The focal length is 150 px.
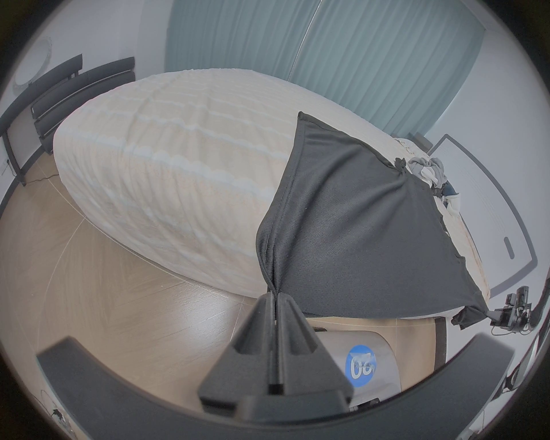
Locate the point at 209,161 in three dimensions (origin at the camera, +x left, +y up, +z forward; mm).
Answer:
(75, 68, 156)

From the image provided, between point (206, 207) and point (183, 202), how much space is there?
2.8 centimetres

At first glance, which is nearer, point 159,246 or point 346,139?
point 159,246

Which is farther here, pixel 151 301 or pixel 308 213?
pixel 151 301

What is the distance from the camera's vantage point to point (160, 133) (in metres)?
0.156

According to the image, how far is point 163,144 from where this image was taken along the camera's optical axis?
148 millimetres

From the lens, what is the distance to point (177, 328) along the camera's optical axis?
34.0cm

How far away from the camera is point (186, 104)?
0.219 metres

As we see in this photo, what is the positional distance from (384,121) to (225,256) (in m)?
2.012

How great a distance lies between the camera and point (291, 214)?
0.514ft

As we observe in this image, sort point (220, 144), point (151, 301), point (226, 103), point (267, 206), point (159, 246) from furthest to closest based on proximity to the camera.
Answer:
point (151, 301) > point (226, 103) > point (159, 246) > point (220, 144) > point (267, 206)

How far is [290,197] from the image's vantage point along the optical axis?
0.539ft

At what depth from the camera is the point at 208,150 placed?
164 mm

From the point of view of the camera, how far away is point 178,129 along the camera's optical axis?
16.9cm

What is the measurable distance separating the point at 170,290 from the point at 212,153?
465 mm

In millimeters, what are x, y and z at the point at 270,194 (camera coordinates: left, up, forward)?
(4, 28, 158)

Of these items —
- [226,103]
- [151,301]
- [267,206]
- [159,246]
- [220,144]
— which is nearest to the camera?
[267,206]

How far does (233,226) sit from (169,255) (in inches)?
7.03

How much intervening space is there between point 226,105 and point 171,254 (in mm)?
313

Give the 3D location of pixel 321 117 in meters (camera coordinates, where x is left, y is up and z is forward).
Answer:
(-0.156, 0.338, 0.420)

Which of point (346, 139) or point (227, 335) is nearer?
point (346, 139)

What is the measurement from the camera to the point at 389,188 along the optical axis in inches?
9.81

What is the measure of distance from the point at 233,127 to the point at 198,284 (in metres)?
0.465
